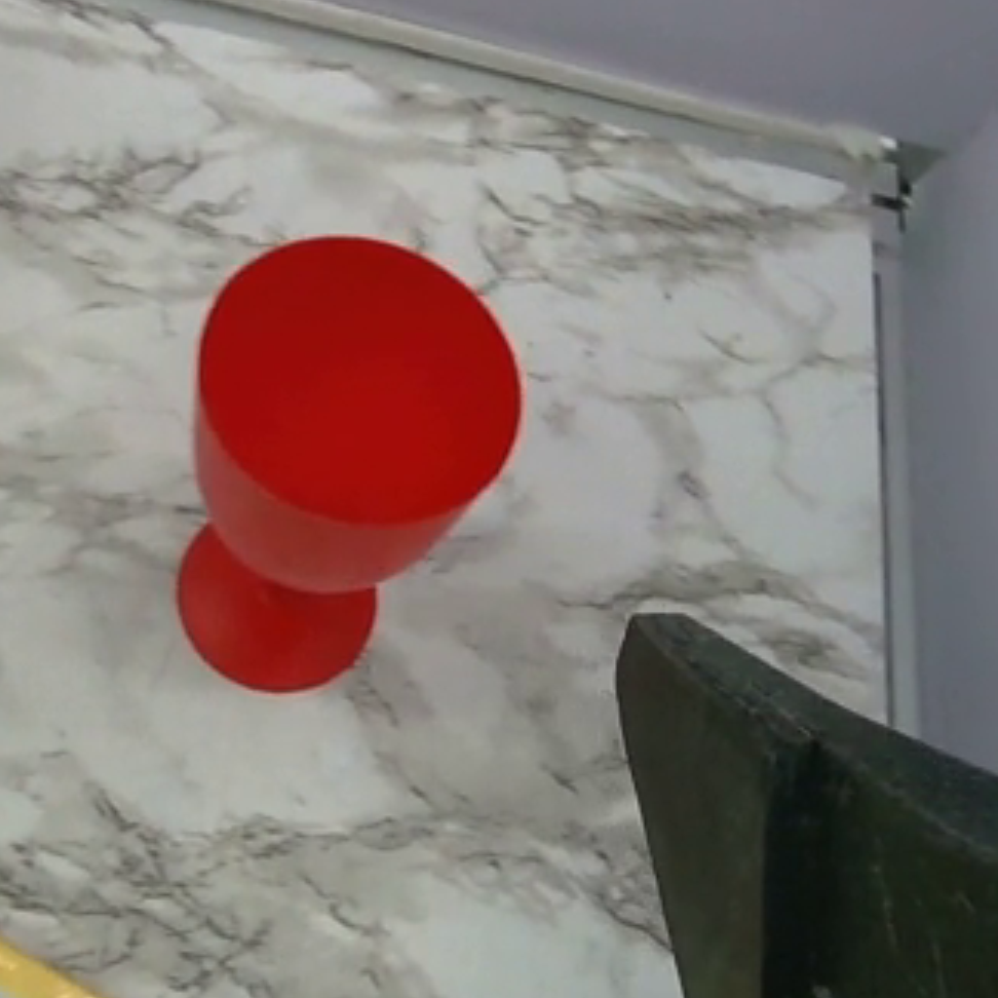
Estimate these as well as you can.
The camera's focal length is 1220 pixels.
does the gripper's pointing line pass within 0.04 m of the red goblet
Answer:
no
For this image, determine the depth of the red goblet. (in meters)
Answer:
0.309
